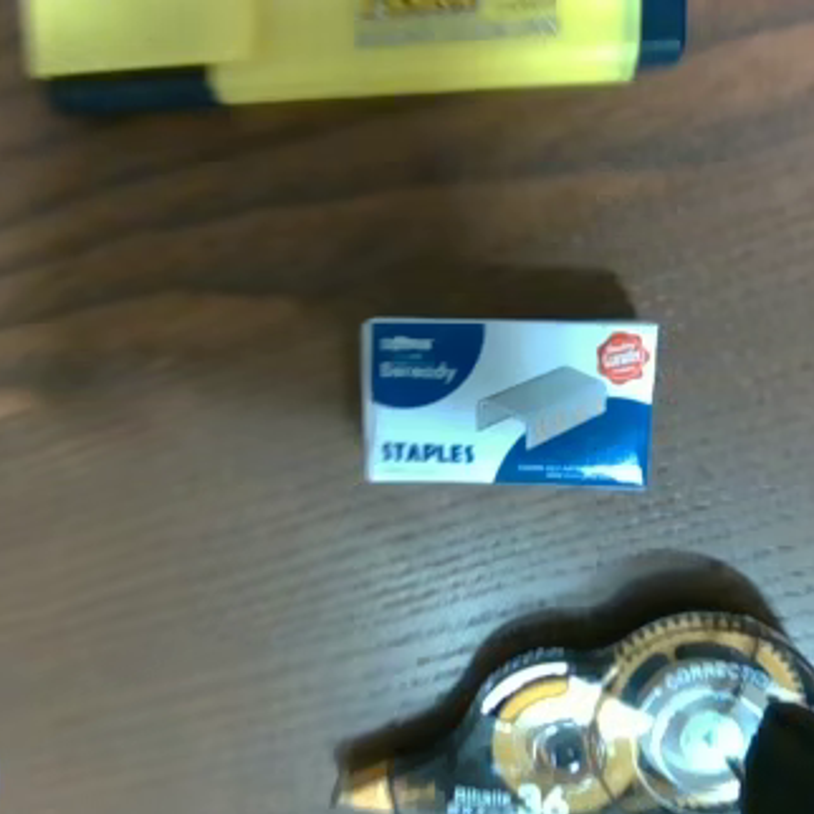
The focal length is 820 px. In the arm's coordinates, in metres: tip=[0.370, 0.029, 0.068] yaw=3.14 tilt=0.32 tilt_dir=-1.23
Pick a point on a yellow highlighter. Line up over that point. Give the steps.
Yellow highlighter: at (127, 54)
Where the gripper would land: (398, 562)
Gap right in the image ≈ -0.048 m
Gap up in the image ≈ 0.096 m
Image right, in the arm's axes = (cos(yaw), sin(yaw)) = (cos(3.14), sin(3.14)) = (-1.000, 0.002)
Image up, in the arm's axes = (-sin(yaw), cos(yaw)) = (-0.002, -1.000)
Move = gap right × image right + gap up × image up = -0.048 × (-1.000, 0.002) + 0.096 × (-0.002, -1.000) = (0.048, -0.096) m
New position = tip + move = (0.370, 0.029) + (0.048, -0.096) = (0.418, -0.067) m
Distance to move = √(0.048² + (-0.096)²) = 0.107 m
Already lined up (within 0.02 m)? 0.107 ≥ 0.02, so no
